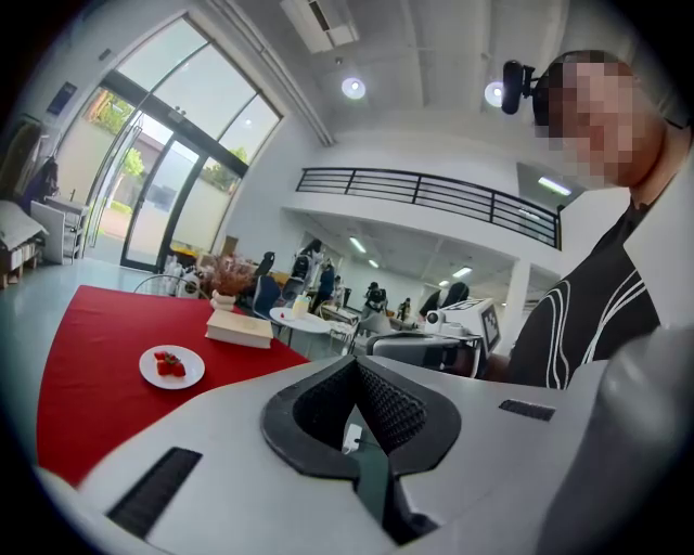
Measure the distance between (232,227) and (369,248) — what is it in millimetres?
3967

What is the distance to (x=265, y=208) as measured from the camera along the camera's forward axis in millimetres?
3442

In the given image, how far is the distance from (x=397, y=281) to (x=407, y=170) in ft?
12.269

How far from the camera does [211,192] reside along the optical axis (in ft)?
8.321

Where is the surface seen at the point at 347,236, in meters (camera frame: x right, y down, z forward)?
(-0.103, -1.247, 5.137)

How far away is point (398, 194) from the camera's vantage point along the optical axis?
309.7 centimetres

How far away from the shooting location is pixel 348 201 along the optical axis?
3249 millimetres

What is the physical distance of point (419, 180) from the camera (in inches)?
116.43

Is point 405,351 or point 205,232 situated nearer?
point 405,351

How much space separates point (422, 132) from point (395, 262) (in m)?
4.021

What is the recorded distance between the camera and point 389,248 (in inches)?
190.80

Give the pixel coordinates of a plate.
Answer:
(171,368)

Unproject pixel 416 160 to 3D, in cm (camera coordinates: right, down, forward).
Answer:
(145.6, -253.9, 304.0)

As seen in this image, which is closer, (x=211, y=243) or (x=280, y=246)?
(x=211, y=243)

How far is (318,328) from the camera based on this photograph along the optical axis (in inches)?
44.41

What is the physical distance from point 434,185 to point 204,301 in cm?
378.8

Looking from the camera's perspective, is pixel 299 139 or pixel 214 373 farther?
pixel 299 139

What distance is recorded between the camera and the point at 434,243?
138.22 inches
